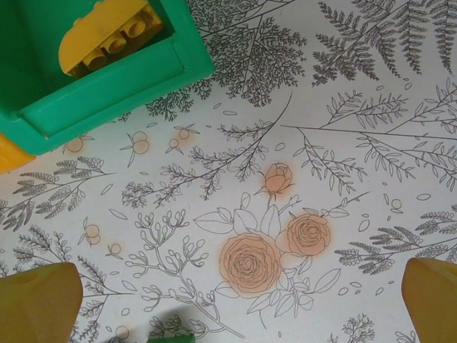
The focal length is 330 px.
If a hand at the photo's centre reaches for the orange-yellow lego at <122, 22>, does it go right or left? Answer: left
Turning the camera which way, right or left, would fail to move the orange-yellow lego at <122, 22> toward the centre of the frame? Answer: right
